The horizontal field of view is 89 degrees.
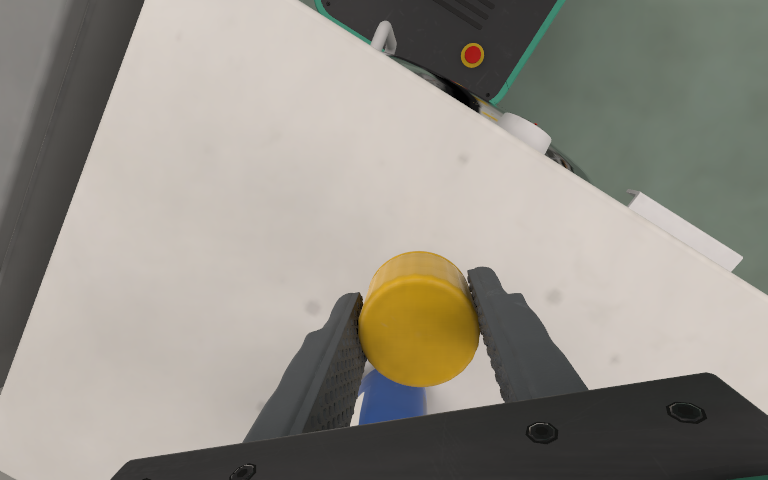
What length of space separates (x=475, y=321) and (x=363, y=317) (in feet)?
0.143

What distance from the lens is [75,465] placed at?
1.310 ft

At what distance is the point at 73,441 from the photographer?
1.286 feet

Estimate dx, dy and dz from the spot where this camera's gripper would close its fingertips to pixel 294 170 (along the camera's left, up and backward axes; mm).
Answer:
(86, 85, -124)

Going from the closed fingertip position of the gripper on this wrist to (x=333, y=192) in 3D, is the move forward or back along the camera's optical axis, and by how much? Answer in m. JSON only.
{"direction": "forward", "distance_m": 0.126}

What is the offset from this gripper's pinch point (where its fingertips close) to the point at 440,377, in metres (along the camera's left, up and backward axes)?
(-0.007, -0.025, 0.025)

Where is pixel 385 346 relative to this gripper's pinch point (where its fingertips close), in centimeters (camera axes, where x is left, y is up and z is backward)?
(1.5, -1.3, 2.5)

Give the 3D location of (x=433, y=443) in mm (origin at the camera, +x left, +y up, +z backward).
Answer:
(-8, -33, -64)

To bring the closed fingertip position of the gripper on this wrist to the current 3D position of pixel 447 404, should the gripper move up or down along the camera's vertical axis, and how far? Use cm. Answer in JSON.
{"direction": "down", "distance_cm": 11.5}

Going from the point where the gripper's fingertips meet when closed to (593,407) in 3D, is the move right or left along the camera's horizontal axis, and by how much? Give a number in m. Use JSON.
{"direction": "right", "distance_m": 0.018}

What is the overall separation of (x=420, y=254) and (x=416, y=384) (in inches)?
2.19

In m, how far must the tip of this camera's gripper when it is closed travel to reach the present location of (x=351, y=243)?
0.143

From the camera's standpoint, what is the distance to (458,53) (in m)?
0.820

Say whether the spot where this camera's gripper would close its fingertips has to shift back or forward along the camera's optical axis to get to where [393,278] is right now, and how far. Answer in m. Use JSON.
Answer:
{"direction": "back", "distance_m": 0.029}

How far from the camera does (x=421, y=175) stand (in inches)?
11.77

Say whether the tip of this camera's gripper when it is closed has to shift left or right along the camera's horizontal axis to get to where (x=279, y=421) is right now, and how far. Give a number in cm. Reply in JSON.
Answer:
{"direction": "left", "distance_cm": 4.2}

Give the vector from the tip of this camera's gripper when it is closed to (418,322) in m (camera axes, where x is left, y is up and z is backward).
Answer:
(0.002, -0.002, 0.029)

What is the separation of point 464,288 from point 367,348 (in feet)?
0.152

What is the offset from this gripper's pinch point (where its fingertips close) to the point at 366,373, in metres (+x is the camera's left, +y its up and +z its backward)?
(0.031, -0.087, -0.162)

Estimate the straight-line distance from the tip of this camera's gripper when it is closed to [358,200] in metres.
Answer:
0.144
